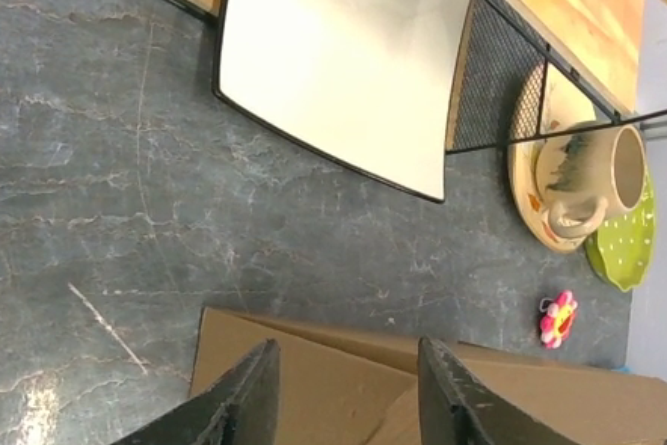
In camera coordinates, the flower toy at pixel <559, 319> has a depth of 64.6 cm.
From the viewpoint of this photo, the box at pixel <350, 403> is 25.3 cm away.
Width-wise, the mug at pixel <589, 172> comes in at 11.3 cm.
